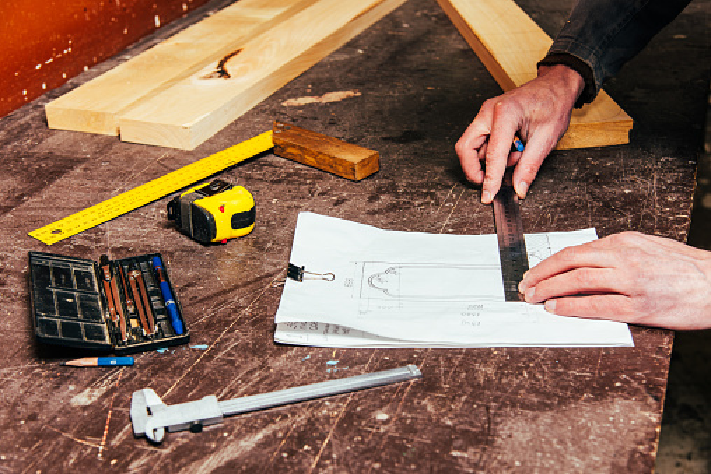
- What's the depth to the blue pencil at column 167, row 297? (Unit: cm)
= 84.8
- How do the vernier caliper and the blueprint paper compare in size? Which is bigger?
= blueprint paper
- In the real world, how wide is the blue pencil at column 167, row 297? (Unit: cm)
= 0.8
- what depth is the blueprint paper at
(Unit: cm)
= 86.7
